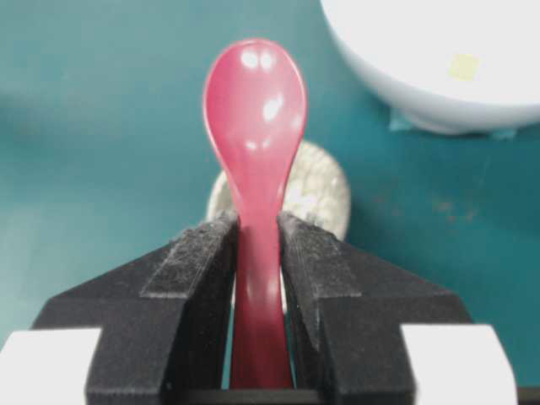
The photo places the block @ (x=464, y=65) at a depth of 0.295 metres.
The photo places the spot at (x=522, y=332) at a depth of 0.238 metres.
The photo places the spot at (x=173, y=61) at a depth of 0.338 metres.
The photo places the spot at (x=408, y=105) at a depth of 0.245 metres.
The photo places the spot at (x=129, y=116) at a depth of 0.313 metres.
